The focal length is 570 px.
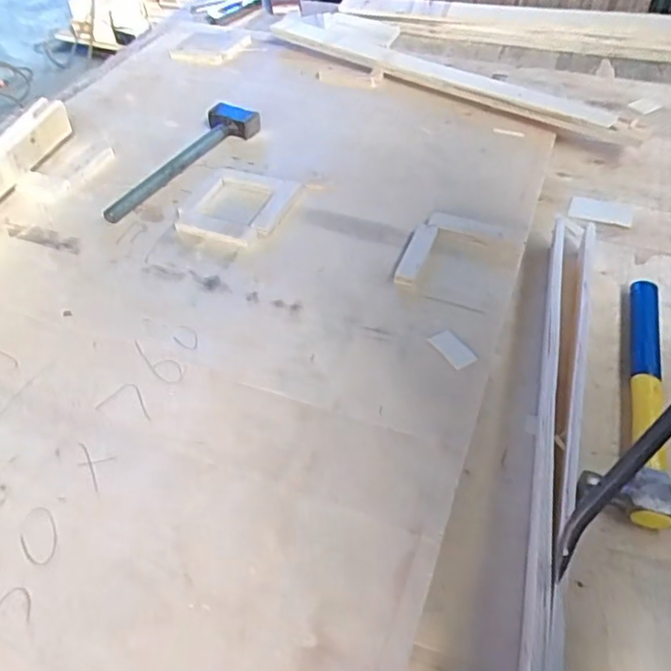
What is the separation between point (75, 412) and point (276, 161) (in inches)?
19.51

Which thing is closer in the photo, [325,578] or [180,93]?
[325,578]

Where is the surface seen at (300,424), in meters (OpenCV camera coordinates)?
(-0.036, 0.091, 0.586)

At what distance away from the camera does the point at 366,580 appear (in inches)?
18.82

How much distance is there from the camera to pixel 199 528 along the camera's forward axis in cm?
50.8

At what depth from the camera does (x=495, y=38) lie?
1.292 meters

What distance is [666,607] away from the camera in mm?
491

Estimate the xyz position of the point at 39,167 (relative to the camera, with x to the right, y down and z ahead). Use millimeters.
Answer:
(-447, -255, 867)

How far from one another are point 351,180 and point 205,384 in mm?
424

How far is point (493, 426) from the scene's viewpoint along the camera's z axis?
608mm

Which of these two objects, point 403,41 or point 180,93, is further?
point 403,41

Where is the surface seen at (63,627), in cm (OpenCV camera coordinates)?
(-21.6, 23.2, 45.7)

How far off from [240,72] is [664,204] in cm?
80.2

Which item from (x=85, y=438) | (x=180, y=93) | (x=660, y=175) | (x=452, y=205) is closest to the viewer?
(x=85, y=438)

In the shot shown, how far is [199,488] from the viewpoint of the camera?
1.747 ft

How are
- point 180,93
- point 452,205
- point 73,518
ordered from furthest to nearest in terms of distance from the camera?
point 180,93 → point 452,205 → point 73,518

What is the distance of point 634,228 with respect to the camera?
2.743 feet

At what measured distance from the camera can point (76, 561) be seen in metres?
0.492

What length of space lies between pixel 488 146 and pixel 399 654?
2.559ft

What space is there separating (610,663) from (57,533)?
0.477m

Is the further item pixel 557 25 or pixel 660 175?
pixel 557 25

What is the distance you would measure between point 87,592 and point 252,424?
0.203 meters

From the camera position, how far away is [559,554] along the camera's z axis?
17.64 inches
